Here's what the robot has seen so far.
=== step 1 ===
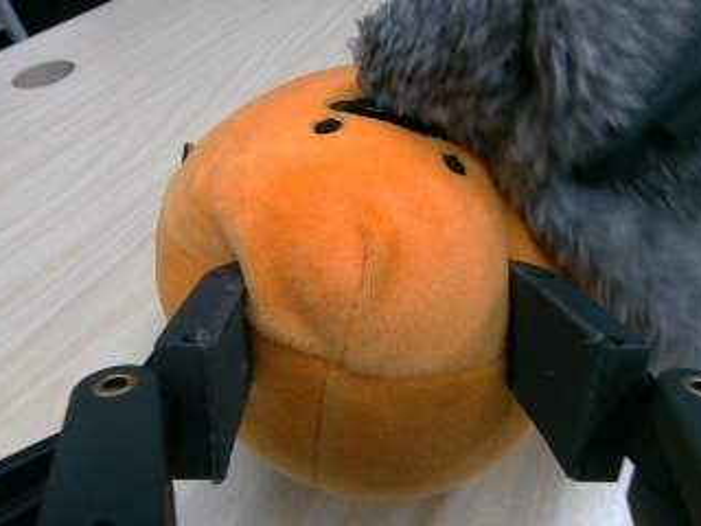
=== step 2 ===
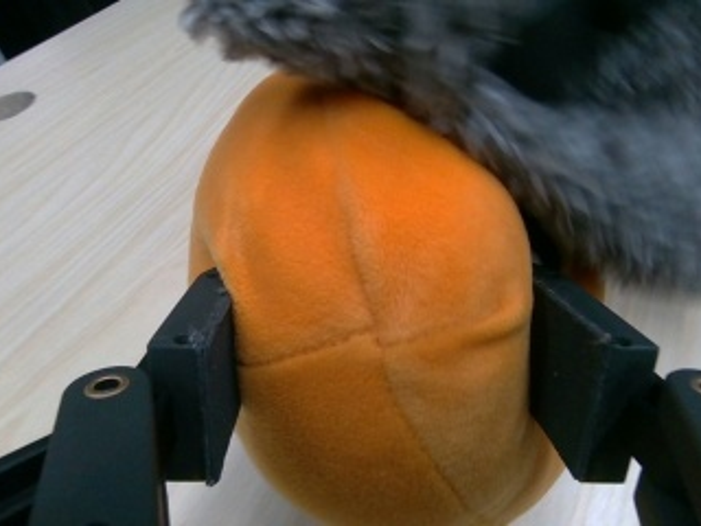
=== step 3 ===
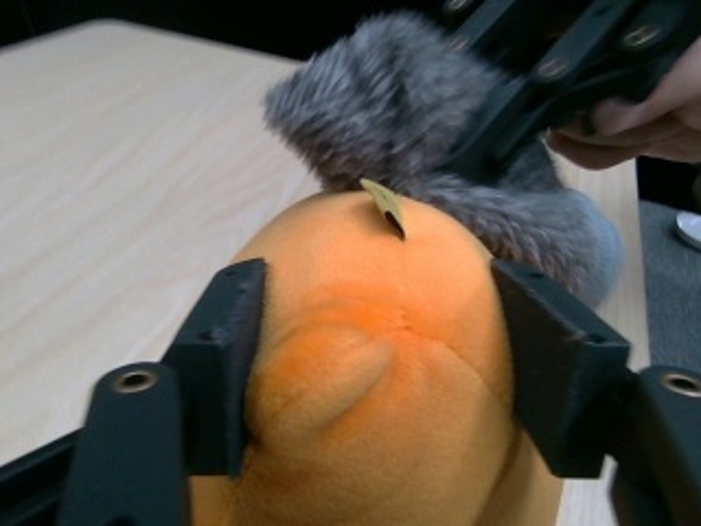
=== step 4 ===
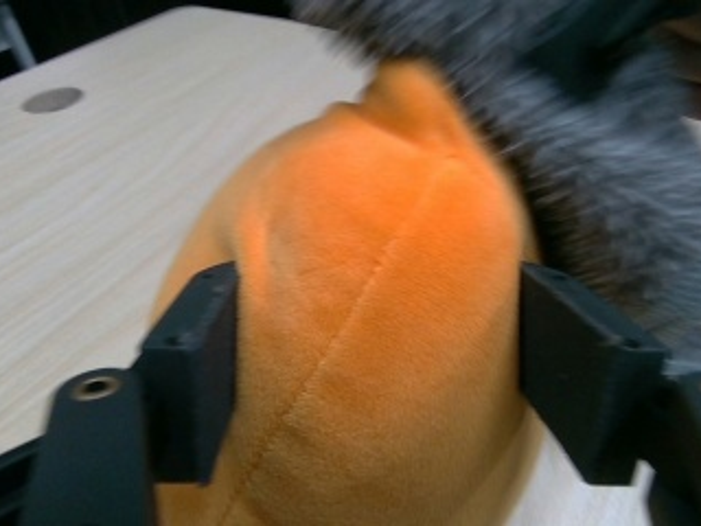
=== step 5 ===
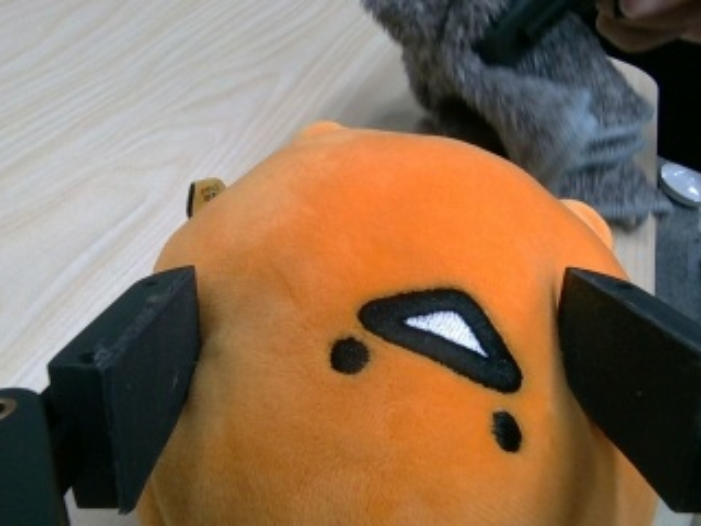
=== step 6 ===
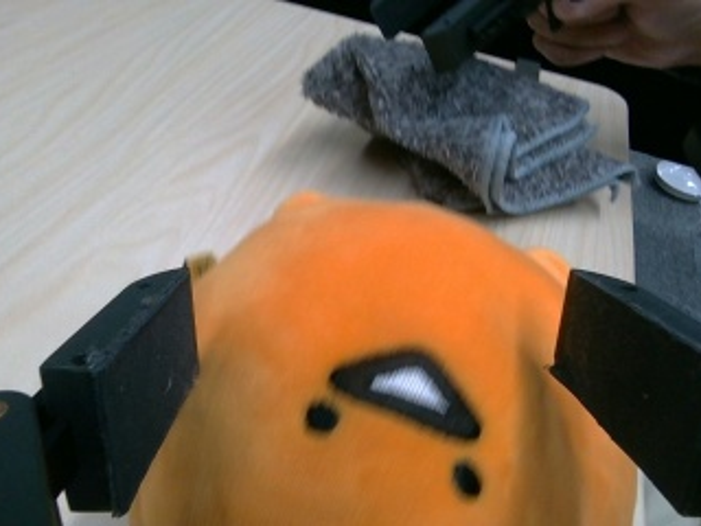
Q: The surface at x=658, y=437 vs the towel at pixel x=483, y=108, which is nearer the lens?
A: surface at x=658, y=437
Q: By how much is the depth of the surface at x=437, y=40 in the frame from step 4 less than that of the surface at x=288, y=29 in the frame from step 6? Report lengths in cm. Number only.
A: 32.2
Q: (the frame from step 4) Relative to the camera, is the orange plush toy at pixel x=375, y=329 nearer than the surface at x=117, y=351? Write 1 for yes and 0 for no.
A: 1
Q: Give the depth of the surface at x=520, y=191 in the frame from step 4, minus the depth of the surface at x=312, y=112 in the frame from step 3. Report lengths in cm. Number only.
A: -2.3
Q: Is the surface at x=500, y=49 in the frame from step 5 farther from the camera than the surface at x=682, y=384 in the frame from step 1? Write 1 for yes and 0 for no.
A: 1
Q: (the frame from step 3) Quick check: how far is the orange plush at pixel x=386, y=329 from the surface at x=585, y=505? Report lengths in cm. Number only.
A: 15.7
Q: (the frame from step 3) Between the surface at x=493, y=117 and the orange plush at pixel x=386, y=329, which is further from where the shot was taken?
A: surface at x=493, y=117
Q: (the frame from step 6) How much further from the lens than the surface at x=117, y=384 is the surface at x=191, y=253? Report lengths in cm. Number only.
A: 17.1
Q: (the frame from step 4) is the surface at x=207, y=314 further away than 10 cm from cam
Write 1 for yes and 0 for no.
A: 0
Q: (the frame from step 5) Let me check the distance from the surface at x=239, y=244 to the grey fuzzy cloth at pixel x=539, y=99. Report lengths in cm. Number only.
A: 15.7
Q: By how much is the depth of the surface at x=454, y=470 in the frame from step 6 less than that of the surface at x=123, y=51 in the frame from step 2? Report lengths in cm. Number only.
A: 33.8
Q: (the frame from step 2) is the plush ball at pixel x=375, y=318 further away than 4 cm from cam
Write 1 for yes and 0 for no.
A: 1
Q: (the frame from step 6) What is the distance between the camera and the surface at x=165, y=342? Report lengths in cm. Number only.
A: 7.9
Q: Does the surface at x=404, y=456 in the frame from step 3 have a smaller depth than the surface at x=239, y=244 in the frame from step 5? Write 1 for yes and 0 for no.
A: 1
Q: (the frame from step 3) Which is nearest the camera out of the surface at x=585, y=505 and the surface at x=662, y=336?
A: surface at x=585, y=505
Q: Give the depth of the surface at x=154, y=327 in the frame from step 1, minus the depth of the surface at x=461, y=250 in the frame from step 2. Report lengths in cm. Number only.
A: 12.9
